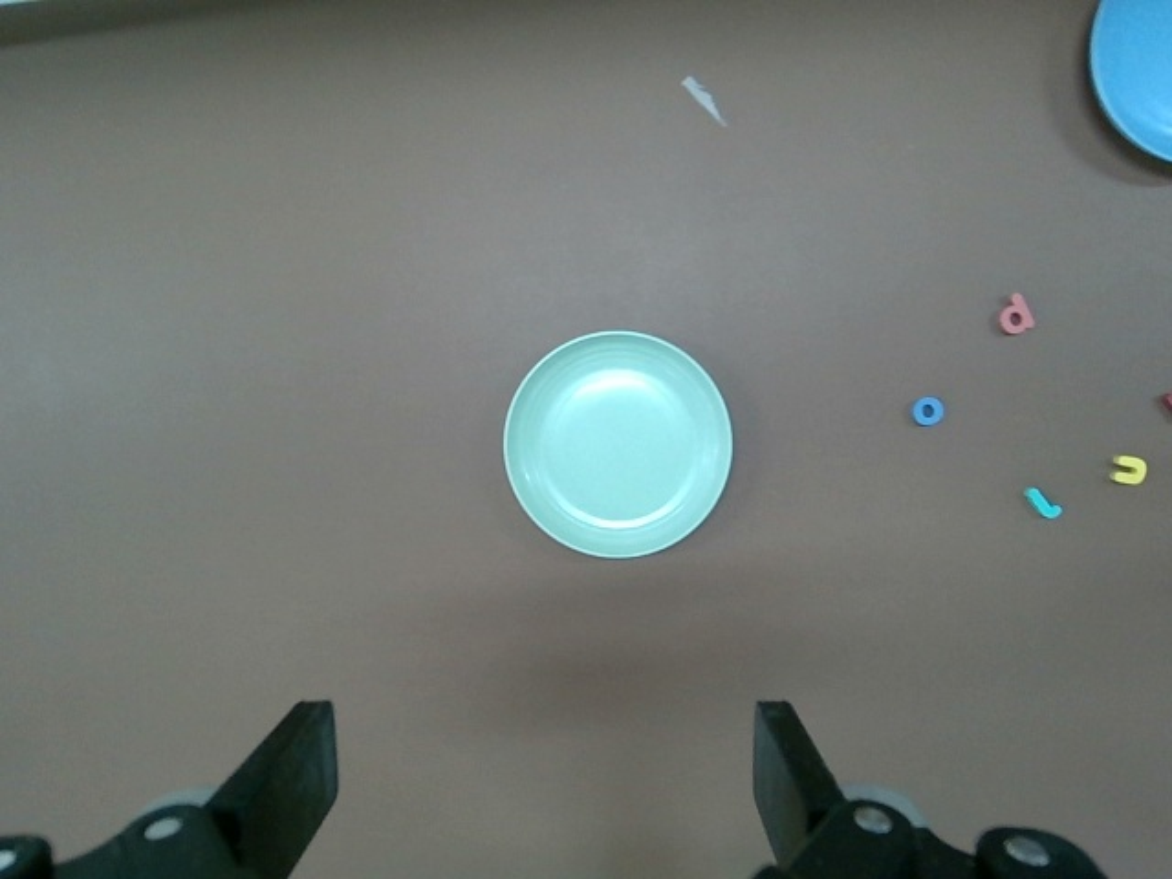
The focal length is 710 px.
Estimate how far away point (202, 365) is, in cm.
66.1
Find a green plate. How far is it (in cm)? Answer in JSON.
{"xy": [619, 445], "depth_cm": 63.3}
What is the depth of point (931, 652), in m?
0.634
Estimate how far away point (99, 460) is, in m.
0.674
